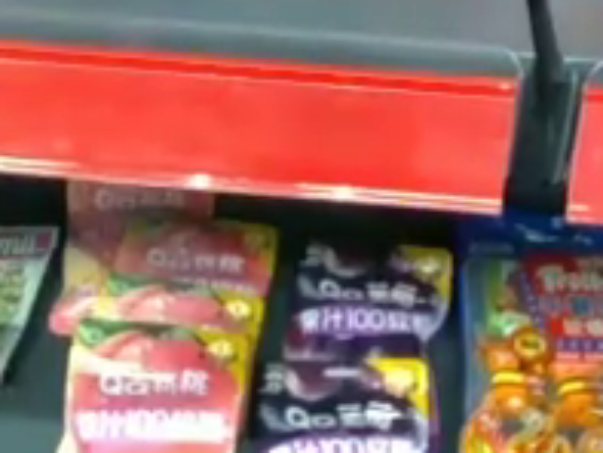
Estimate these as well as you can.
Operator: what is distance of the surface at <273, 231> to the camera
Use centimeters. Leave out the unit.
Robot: 75.3
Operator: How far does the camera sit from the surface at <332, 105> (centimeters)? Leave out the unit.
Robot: 29.0
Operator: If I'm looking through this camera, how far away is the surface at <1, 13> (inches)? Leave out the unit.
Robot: 11.7
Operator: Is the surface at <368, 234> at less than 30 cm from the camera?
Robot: no
